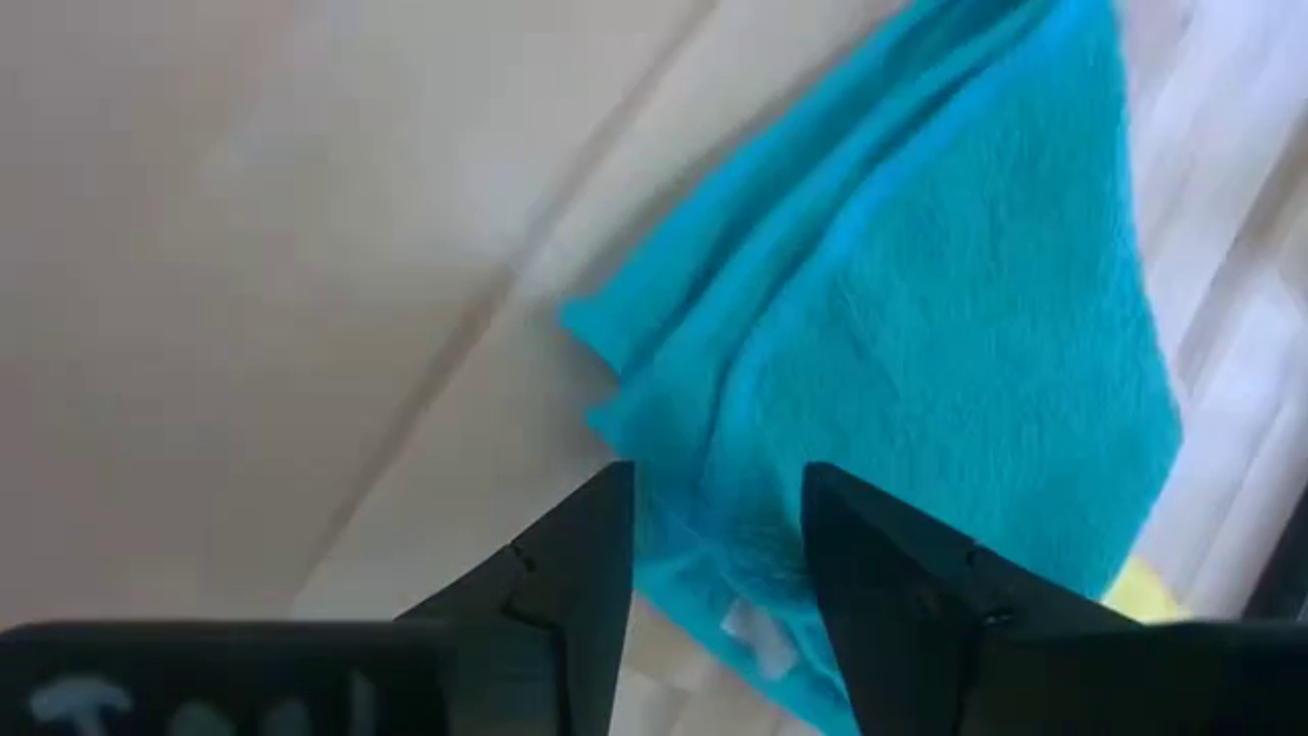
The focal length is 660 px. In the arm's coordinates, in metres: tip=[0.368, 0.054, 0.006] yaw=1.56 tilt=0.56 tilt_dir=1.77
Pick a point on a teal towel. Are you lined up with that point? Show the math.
Teal towel: pixel (873, 313)
Where the gripper would land: (680, 462)
Gap right in the picture: about 0.046 m
Gap up in the picture: about 0.023 m
Picture right, in the arm's axes = (cos(yaw), sin(yaw)) = (cos(1.56), sin(1.56)) = (0.011, 1.000)
Picture up, in the arm's axes = (-sin(yaw), cos(yaw)) = (-1.000, 0.011)
Move = gap right * picture right + gap up * picture up = 0.046 * (0.011, 1.000) + 0.023 * (-1.000, 0.011) = (-0.022, 0.046) m
Target = tip + move = (0.368, 0.054) + (-0.022, 0.046) = (0.346, 0.100) m
Length of the move = sqrt((-0.022)^2 + 0.046^2) = 0.051 m
Lined up (within 0.02 m)? 0.051 >= 0.02, so no
